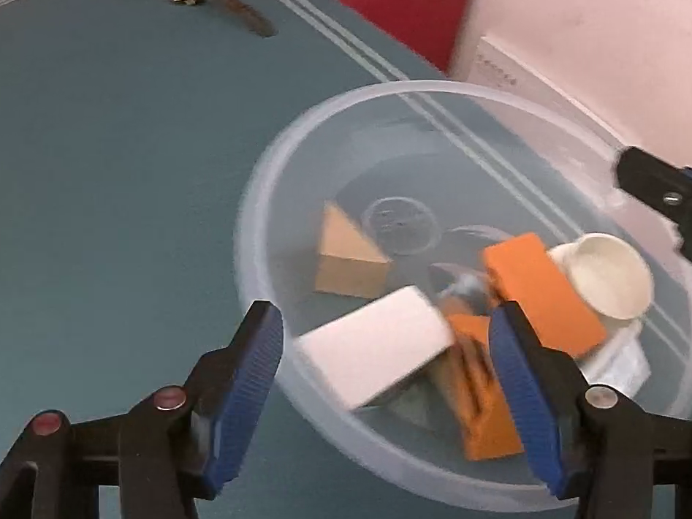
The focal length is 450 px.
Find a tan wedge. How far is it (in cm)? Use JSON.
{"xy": [346, 259], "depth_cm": 17.1}
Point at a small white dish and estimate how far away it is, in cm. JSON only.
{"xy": [609, 277], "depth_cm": 20.6}
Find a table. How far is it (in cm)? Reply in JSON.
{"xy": [20, 154], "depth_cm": 20.3}
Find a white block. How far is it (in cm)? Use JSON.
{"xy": [373, 350], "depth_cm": 14.5}
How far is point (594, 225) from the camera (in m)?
0.25
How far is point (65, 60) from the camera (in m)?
0.27
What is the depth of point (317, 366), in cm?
13.3
